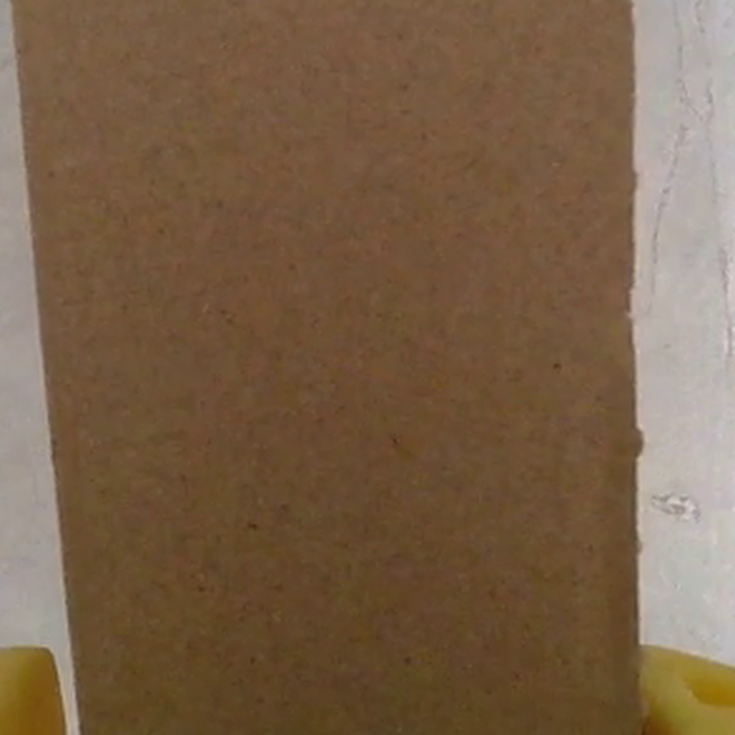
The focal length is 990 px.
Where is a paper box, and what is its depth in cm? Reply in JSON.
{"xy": [332, 324], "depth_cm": 6.8}
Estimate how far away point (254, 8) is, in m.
0.065
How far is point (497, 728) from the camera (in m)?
0.071
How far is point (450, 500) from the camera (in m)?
0.069
